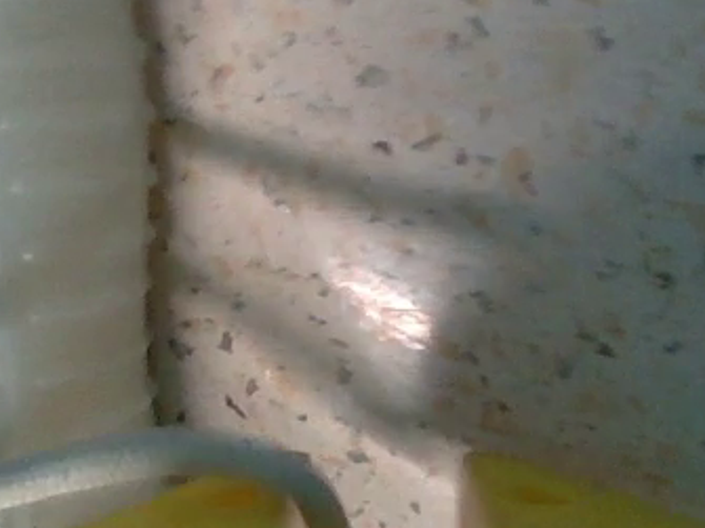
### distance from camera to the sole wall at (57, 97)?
The camera is 9.8 centimetres from the sole wall at (57, 97).

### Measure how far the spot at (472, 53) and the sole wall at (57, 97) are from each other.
My estimate is 5.0 centimetres.

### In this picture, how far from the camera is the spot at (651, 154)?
7.8 centimetres from the camera.

